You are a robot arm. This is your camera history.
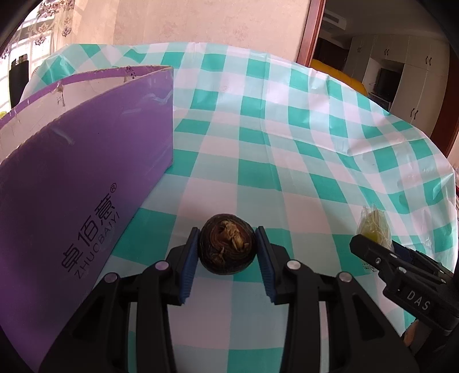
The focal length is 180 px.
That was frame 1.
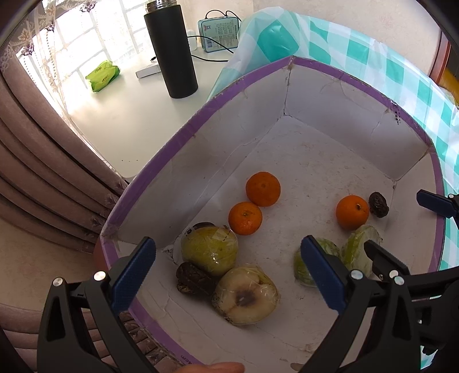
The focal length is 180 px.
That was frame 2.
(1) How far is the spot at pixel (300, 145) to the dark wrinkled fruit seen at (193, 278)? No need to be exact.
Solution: 232 mm
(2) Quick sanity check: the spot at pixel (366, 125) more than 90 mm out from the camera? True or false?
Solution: true
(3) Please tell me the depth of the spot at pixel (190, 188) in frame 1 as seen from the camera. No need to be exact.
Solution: 192 mm
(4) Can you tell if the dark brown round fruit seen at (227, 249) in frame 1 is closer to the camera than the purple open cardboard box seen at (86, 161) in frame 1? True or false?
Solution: false
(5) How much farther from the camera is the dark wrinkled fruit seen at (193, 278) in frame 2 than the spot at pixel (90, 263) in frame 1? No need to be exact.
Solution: 58 mm
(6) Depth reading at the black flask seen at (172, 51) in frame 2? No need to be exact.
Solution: 228 mm
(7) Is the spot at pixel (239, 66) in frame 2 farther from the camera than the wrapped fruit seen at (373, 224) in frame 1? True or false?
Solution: true
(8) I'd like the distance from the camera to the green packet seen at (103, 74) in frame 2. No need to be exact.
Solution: 424 mm
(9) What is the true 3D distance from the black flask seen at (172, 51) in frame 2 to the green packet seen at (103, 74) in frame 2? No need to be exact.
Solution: 448 mm
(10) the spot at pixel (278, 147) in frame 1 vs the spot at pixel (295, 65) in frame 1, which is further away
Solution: the spot at pixel (295, 65) in frame 1
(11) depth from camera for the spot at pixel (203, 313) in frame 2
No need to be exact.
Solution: 134 mm
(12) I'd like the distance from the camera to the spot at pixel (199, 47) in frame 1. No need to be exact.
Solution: 346 mm
